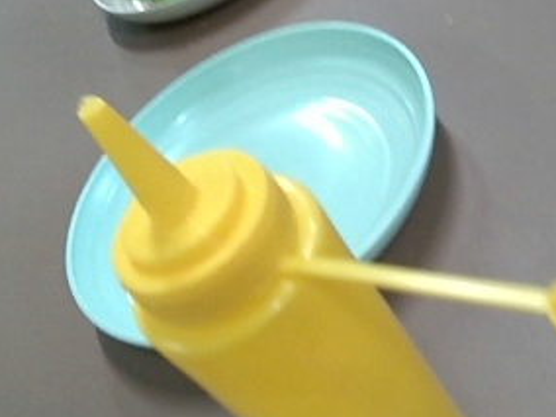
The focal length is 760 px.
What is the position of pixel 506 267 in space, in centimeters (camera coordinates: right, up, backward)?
(8.9, -2.3, -29.1)

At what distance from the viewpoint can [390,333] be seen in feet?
0.570

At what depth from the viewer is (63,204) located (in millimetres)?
470

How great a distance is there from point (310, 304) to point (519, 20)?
282 millimetres

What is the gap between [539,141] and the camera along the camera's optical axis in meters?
0.323

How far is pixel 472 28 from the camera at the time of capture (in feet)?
1.290

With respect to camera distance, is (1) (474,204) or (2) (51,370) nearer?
(1) (474,204)

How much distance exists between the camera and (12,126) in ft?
1.867

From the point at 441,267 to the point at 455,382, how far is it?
0.175ft

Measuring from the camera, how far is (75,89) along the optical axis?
56.0 centimetres

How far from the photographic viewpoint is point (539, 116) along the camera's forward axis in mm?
332

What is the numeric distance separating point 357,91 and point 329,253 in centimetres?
24.6

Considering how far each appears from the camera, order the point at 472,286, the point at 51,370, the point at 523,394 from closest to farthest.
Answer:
1. the point at 472,286
2. the point at 523,394
3. the point at 51,370

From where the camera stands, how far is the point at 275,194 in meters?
0.150

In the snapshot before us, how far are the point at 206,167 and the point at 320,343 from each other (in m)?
0.043

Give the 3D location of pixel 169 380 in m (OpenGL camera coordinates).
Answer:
(-0.048, -0.077, -0.337)

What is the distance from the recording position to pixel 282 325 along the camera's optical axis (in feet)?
0.490

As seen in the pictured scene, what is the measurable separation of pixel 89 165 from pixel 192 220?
1.161 feet

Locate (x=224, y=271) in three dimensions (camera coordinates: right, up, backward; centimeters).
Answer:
(-1.0, -1.2, -14.2)

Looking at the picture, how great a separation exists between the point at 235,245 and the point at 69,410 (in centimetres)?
24.7

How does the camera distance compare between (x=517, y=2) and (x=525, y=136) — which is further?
(x=517, y=2)

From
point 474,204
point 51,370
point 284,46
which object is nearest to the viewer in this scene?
point 474,204
